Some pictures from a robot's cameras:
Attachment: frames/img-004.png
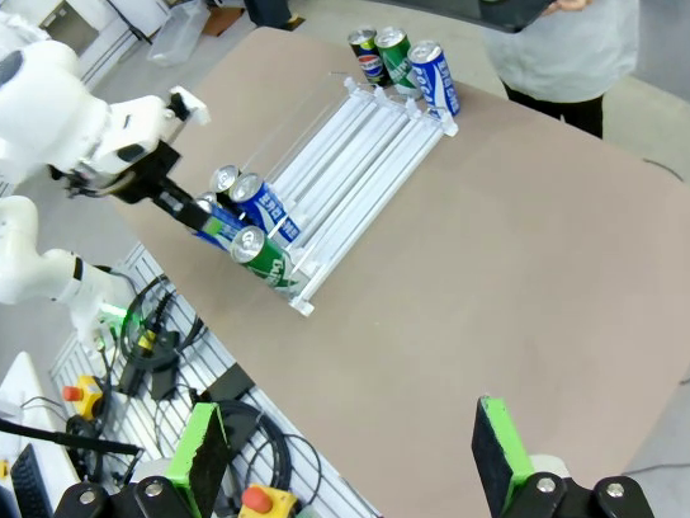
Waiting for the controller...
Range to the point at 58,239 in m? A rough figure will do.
Its depth is about 2.9 meters.
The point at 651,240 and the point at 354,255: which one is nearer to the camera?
the point at 651,240
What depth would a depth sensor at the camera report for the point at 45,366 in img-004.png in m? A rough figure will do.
Depth: 2.4 meters.
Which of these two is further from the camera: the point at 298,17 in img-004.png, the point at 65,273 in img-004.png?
That's the point at 298,17 in img-004.png.
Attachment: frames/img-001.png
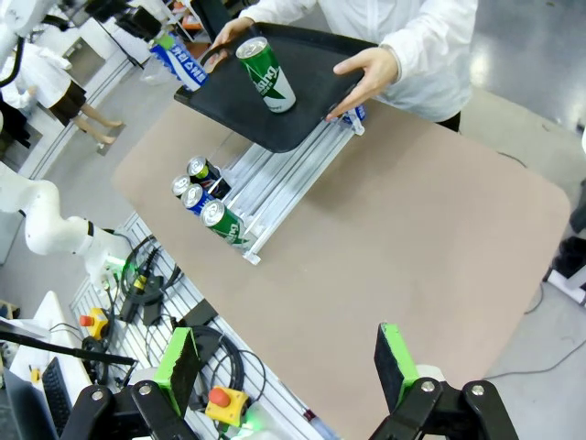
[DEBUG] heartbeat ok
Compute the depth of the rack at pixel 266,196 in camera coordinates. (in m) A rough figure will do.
Close to 0.7 meters.
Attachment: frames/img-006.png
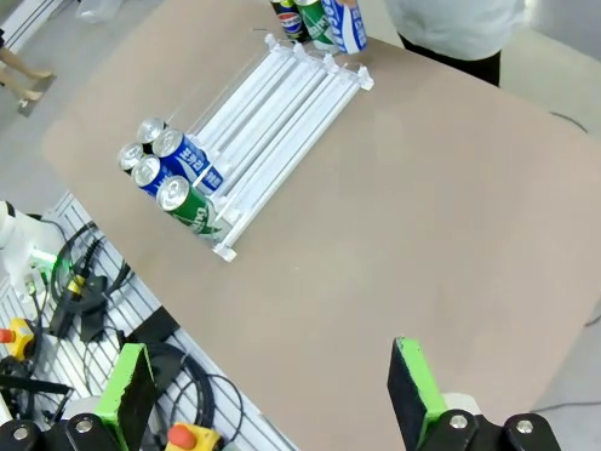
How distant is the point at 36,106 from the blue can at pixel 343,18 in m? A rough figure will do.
Just about 3.1 meters.
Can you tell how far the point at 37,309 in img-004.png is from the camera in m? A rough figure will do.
About 2.6 meters from the camera.
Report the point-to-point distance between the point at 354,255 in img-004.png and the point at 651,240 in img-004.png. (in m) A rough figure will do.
Around 0.4 meters.
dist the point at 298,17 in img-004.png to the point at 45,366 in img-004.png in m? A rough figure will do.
About 2.7 meters, straight-line.
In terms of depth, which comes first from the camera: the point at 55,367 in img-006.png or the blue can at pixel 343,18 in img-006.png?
The blue can at pixel 343,18 in img-006.png, I think.
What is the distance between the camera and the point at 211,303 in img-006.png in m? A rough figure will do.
It's roughly 0.7 meters from the lens.
